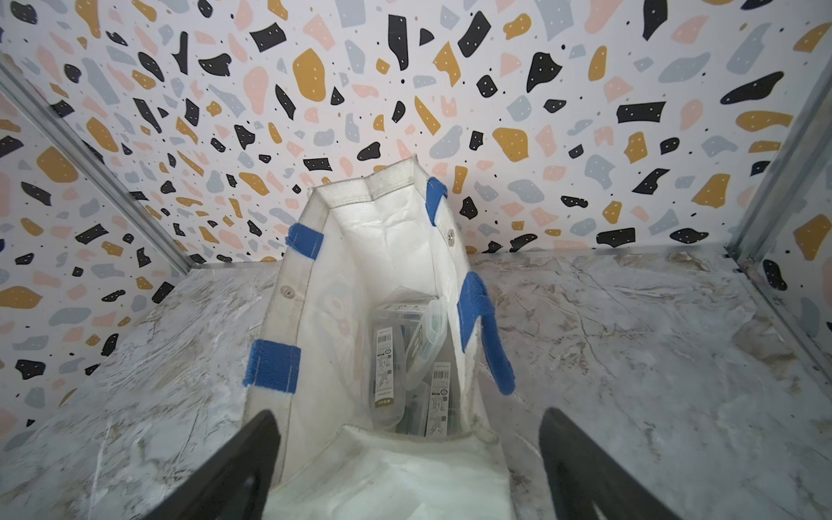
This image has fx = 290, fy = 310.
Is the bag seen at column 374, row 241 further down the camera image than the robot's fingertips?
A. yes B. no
B
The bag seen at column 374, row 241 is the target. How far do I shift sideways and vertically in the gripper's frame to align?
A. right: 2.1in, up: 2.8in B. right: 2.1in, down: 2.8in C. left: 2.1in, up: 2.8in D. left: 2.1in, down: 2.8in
D
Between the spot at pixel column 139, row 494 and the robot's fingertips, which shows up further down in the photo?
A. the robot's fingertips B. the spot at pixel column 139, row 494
B
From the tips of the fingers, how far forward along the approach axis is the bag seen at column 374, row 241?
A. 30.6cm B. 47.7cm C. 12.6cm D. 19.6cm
A
